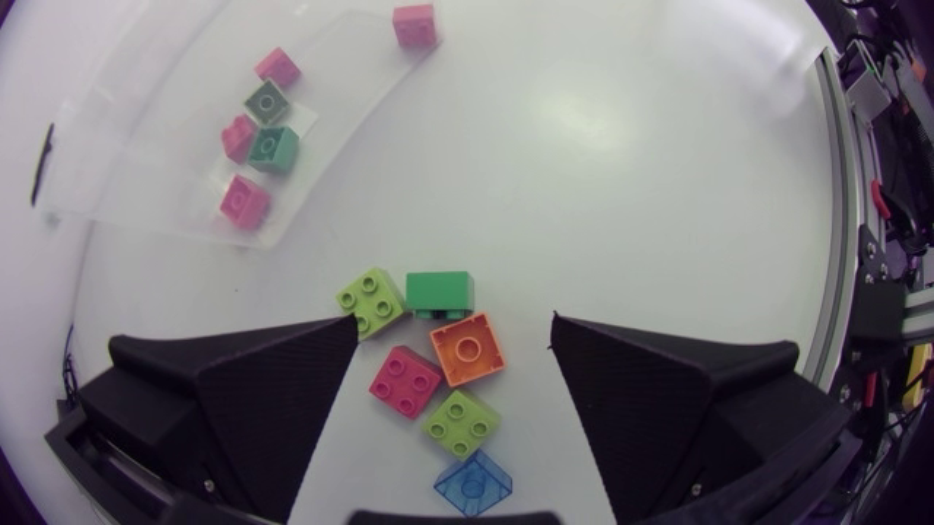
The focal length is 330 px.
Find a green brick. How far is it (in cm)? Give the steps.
Position in the image: (440, 293)
Edge pixels: (406, 295), (473, 295)
Span in the image = 473 - 406 = 67 px
Physical span ≈ 3.4 cm
Depth = focal length · physical span / span in the image = 330 · 3.4 / 67 = 16.7 cm
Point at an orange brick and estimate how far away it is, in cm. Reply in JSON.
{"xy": [467, 347], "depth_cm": 16.4}
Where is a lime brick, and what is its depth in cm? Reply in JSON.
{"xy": [372, 298], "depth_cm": 17.9}
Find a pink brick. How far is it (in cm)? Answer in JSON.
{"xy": [404, 381], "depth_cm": 16.6}
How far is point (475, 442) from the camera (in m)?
0.151
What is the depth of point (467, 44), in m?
0.235
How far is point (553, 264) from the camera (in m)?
0.186
